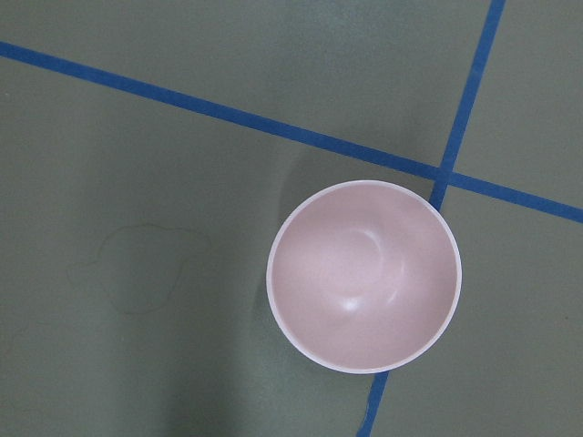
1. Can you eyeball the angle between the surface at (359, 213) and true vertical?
37°.
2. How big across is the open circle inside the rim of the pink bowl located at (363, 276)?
4.6 inches.
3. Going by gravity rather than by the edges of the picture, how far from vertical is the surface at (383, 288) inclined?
67°.
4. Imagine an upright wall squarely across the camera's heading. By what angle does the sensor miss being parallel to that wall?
84°.
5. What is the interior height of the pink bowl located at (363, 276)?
1.9 inches.
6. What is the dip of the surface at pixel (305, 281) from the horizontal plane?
40°.
